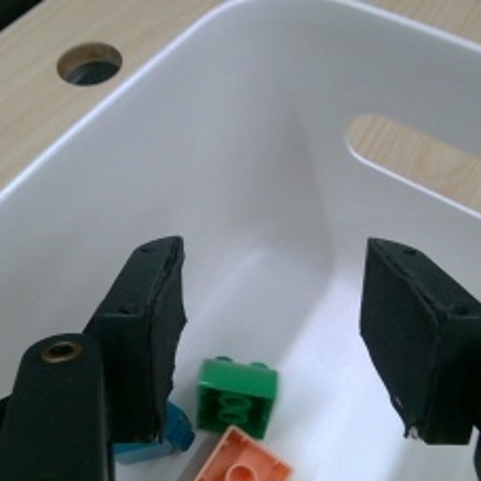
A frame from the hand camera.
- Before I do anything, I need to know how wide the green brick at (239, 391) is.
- 3.2 centimetres
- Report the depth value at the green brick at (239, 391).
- 18.6 centimetres
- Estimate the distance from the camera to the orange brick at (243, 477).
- 18.9 centimetres
